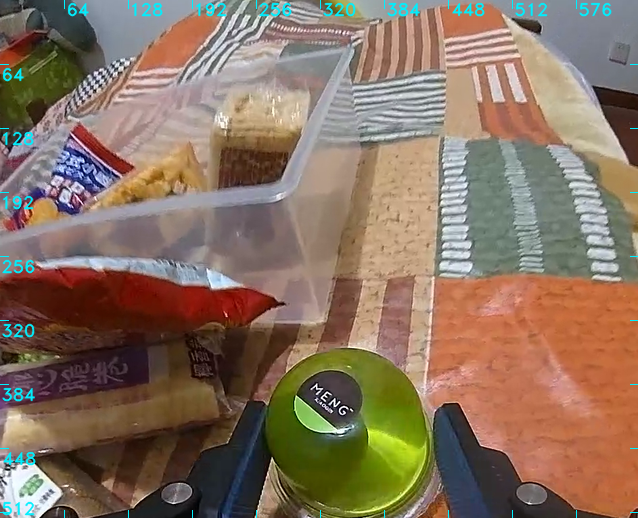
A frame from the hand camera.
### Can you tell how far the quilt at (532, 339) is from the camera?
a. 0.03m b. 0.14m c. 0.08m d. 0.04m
b.

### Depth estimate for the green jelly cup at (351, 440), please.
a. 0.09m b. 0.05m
a.

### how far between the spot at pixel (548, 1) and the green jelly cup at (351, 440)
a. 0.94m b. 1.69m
b.

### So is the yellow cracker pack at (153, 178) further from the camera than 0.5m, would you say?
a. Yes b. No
b.

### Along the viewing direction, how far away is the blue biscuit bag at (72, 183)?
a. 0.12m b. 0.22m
b.

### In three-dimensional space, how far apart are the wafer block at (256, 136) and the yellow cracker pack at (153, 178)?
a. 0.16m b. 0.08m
b.

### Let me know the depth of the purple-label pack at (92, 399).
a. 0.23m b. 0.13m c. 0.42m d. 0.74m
b.

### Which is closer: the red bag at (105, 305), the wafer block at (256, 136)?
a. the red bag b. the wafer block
a.

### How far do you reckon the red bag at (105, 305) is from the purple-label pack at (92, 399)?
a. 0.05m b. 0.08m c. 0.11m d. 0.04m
a.

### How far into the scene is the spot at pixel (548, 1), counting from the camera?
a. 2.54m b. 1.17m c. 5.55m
b.

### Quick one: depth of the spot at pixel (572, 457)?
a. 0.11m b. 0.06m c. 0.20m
a.

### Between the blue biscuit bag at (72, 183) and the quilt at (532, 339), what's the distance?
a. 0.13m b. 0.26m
b.

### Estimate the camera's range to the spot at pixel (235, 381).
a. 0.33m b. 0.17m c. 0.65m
b.

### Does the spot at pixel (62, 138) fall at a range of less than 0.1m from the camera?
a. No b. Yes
a.

